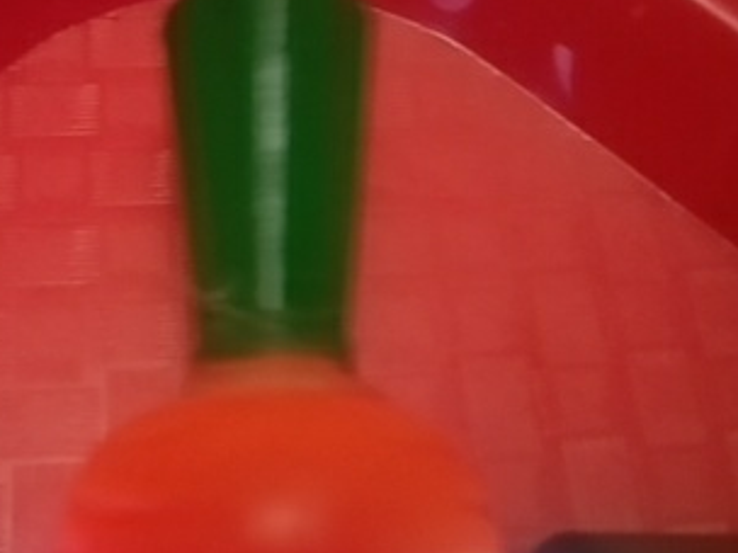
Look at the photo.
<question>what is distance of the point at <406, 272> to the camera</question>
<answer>About 8.3cm from the camera.</answer>
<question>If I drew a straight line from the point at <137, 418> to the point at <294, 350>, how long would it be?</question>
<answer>approx 1.6cm</answer>
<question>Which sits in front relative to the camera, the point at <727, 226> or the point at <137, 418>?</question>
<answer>The closer one is the point at <137, 418>.</answer>
